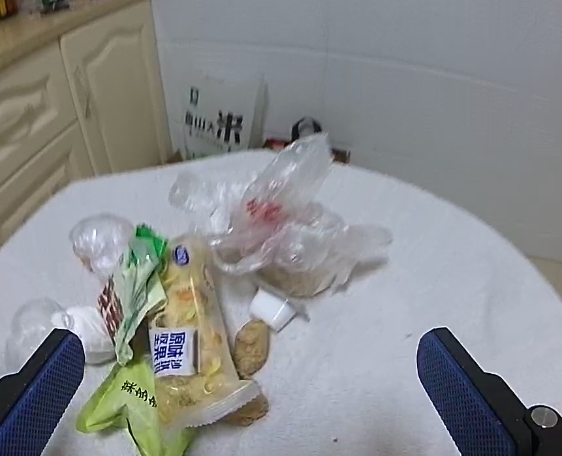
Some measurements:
The lime green wrapper located at (133, 417) sits 198 mm from the camera.
The camera depth at the snack pack located at (192, 329) is 202 mm.
The nearer to the camera, of the spot at (141, 446) and the spot at (284, 241), is the spot at (141, 446).
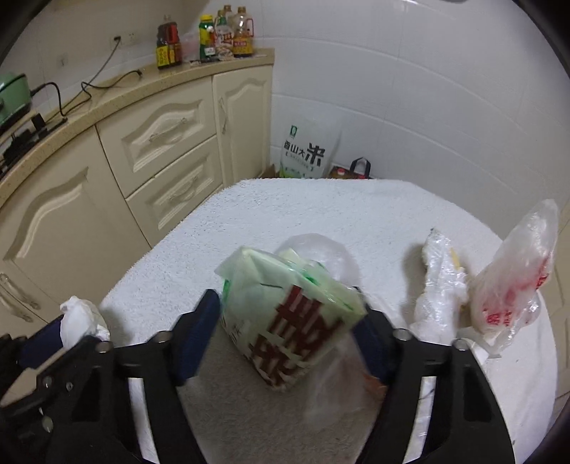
The spot at (332, 139) sits 818 mm from the camera.
The camera depth at the spot at (335, 226) is 165 mm.
The nearer to the camera, of the spot at (293, 152) and the spot at (389, 232), is the spot at (389, 232).
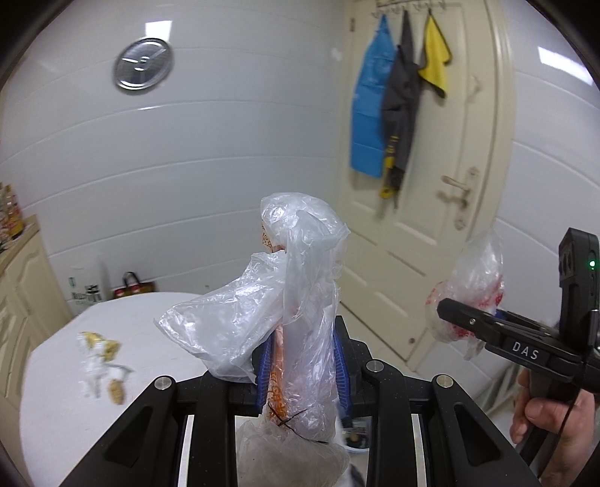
The spot at (263, 357) sits 77 mm from the camera.
The camera depth at the spot at (266, 70) is 806 mm.
The nearer to the camera, of the spot at (112, 329) and the spot at (314, 134), is the spot at (112, 329).
